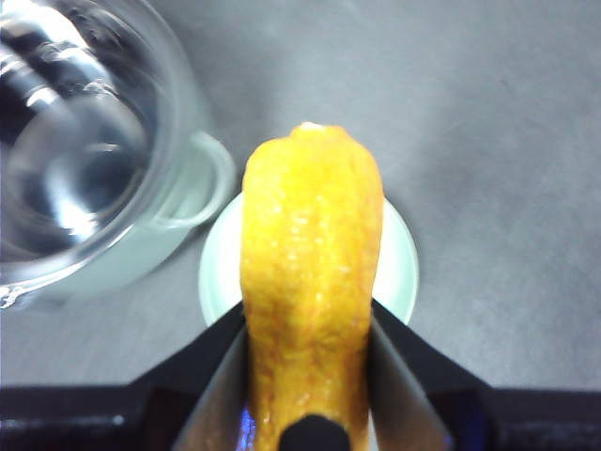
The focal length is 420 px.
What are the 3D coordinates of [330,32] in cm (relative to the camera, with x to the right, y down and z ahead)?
(2.4, -20.5, 45.4)

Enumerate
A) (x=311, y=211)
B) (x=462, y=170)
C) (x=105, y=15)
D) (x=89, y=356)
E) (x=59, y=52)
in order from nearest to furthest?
1. (x=311, y=211)
2. (x=105, y=15)
3. (x=59, y=52)
4. (x=89, y=356)
5. (x=462, y=170)

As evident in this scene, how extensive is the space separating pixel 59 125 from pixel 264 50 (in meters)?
0.211

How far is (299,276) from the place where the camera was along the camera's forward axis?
95 millimetres

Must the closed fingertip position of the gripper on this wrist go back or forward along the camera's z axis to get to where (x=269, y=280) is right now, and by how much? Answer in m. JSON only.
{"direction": "back", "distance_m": 0.037}

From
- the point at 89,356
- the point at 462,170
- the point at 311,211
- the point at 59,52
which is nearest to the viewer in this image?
the point at 311,211

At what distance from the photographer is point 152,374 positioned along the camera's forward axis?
84mm

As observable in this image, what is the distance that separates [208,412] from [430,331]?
14.38 inches

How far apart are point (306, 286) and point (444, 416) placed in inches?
1.51

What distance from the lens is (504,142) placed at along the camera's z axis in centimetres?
44.4

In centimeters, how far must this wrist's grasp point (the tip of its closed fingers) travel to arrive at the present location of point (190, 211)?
19.3

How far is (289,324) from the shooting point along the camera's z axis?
96mm

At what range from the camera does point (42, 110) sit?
0.375 meters

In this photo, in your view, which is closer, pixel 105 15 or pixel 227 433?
pixel 227 433

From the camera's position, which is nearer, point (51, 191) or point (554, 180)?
point (51, 191)

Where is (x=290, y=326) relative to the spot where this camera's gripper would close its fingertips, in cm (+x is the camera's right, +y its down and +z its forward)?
(-0.4, -0.3, -3.8)

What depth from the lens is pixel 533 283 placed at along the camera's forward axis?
0.425 meters

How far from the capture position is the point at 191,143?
29.3 cm

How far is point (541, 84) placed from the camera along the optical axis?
45.6cm

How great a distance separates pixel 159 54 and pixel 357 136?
20.5cm

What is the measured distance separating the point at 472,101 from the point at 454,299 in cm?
20.8

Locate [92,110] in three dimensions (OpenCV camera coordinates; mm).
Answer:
(-198, -104, 390)

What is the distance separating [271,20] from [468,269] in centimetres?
33.0

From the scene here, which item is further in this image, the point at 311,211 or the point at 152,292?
the point at 152,292

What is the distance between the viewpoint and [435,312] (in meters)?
0.416

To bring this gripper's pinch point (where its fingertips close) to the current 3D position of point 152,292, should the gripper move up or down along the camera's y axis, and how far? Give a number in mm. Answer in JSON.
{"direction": "down", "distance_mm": 39}

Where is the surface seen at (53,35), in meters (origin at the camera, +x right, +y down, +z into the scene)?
(-0.209, -0.155, 0.347)
